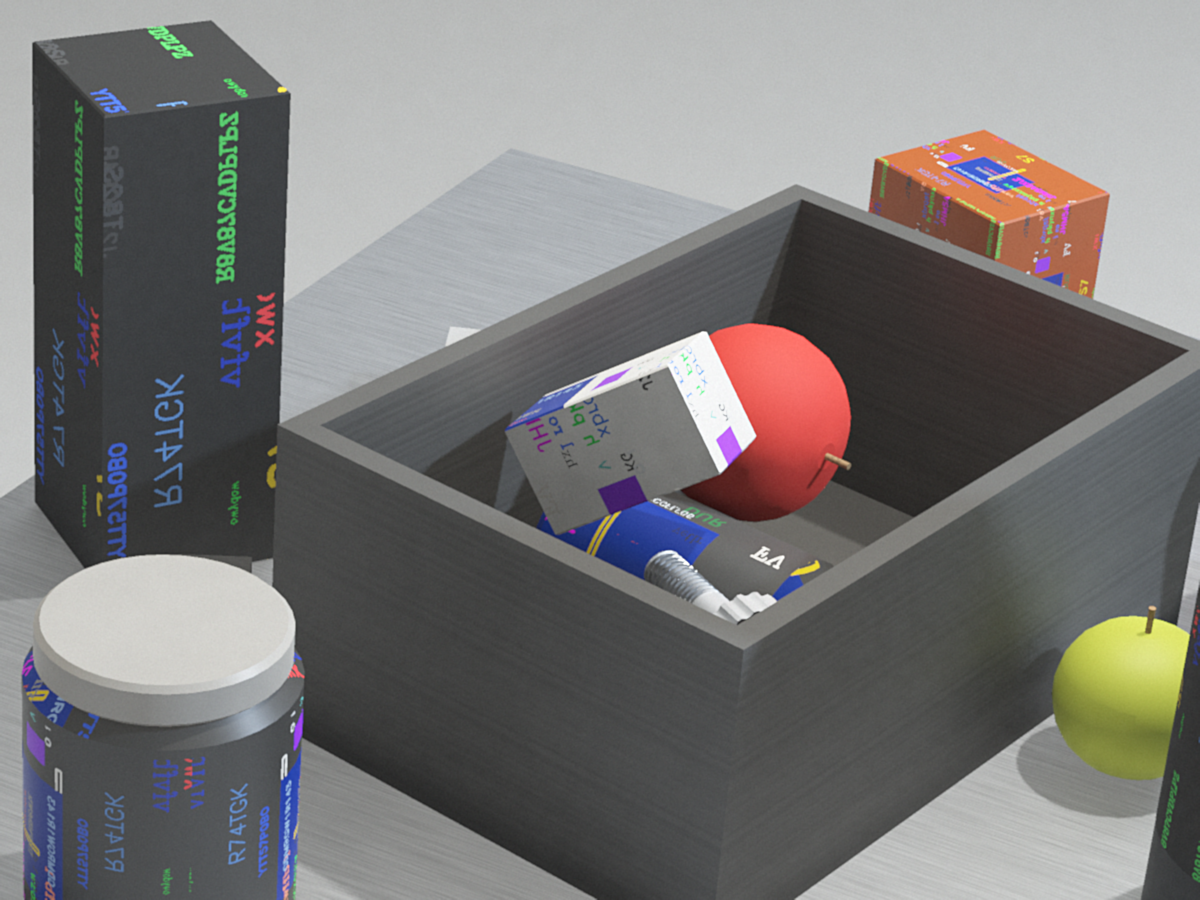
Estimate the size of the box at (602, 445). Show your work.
Actual size ≈ 8.0 cm
Endpoints: (527, 476), (734, 393)
Size in pixels = √((734 - 527)² + (476 - 393)²) = 223 px
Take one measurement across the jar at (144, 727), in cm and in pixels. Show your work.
Actual size ≈ 8.6 cm
Endpoints: (22, 727), (301, 727)
Size in pixels = 301 - 22 = 279 px
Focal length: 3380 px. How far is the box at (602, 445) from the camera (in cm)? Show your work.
Depth = focal length × actual size / size in pixels = 3380 × 8.0 / 223 = 121.3 cm
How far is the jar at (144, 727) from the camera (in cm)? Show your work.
Depth = focal length × actual size / size in pixels = 3380 × 8.6 / 279 = 104.2 cm
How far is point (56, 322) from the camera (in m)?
1.27
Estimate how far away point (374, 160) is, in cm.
342.8
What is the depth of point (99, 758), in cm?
103.1
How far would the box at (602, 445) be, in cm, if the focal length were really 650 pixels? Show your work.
Depth = focal length × actual size / size in pixels = 650 × 8.0 / 223 = 23.3 cm
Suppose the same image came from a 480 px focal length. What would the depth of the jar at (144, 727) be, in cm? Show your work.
Depth = focal length × actual size / size in pixels = 480 × 8.6 / 279 = 14.8 cm
